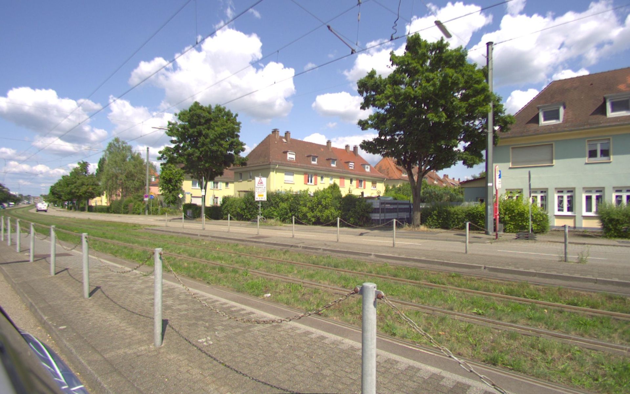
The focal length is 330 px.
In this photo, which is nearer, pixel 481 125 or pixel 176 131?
pixel 481 125

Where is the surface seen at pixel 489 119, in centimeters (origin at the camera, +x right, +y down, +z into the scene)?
(1022, -424, 1861)

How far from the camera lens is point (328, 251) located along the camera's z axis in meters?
10.8

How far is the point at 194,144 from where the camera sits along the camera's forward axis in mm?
34154

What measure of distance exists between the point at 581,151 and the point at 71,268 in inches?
1027

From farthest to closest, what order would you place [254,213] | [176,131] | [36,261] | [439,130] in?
1. [176,131]
2. [254,213]
3. [439,130]
4. [36,261]

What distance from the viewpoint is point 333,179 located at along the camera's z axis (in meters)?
47.5

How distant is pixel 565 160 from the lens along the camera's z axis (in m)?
20.8

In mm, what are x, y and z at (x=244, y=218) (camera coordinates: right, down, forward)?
(-6689, 2245, 33483)

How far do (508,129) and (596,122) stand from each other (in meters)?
5.63

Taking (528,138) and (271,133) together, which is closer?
(528,138)

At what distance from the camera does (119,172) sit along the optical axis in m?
65.6

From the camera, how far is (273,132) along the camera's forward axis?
45.5 metres

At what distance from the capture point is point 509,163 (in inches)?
902

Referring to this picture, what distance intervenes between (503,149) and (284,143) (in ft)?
92.0

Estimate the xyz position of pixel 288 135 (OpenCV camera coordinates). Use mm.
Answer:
(-2968, -8194, 46031)

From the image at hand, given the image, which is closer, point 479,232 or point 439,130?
point 439,130

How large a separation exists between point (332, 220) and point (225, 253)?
1434 centimetres

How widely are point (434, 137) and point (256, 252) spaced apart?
12.8m

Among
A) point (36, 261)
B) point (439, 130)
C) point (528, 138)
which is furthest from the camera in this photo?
point (528, 138)

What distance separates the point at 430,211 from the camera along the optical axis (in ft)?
74.8

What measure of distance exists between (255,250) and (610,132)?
21.9m

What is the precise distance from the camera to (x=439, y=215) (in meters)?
22.2
